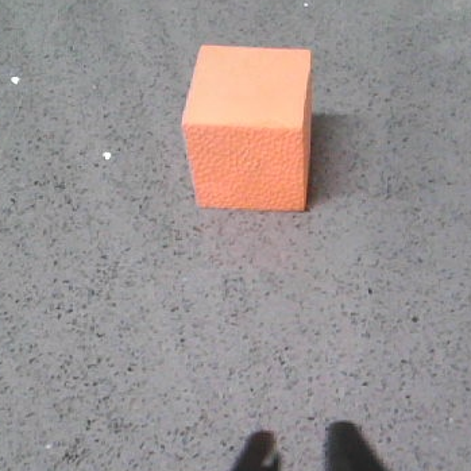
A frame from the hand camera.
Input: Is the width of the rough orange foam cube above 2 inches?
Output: yes
